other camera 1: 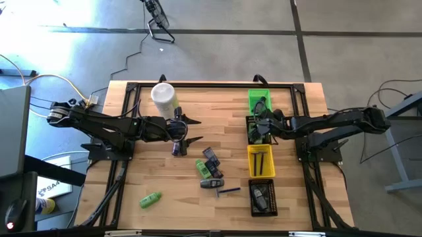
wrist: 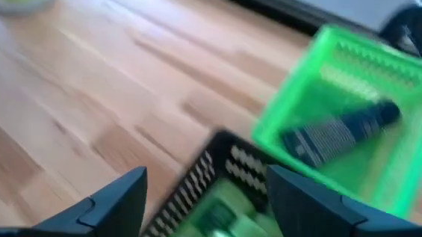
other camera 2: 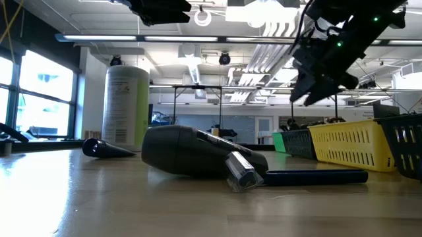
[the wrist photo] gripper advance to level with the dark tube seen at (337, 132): 0.107 metres
